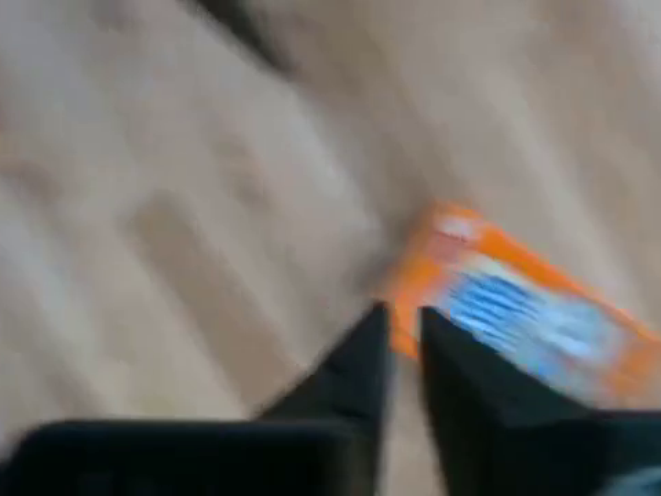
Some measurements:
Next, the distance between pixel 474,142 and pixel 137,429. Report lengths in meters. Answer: roughly 0.229 meters
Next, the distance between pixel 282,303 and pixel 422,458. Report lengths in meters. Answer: roughly 0.123 meters
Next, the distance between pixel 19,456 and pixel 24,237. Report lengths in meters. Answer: roughly 0.304 meters
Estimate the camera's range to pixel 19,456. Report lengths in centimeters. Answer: Somewhere near 3.8 centimeters.
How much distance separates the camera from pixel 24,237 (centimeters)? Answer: It's 29.1 centimeters away.
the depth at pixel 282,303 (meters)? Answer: That's 0.264 meters.
